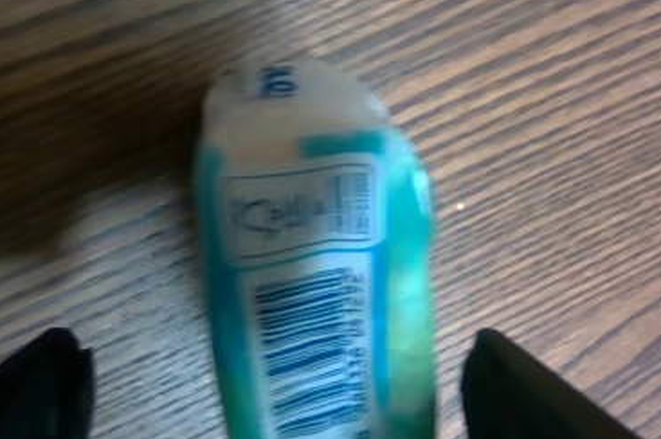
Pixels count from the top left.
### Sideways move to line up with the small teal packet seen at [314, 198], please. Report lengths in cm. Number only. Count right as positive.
+0.8

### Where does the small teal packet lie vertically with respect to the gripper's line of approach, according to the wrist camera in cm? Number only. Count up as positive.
+3.8

